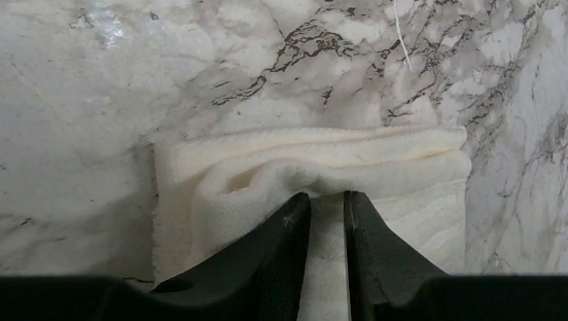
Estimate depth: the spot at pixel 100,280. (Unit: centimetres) about 3.7 centimeters
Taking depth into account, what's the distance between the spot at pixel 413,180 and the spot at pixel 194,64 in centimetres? about 9.7 centimeters
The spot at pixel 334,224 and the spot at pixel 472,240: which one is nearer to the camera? the spot at pixel 334,224
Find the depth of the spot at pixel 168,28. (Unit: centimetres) about 12.1 centimeters
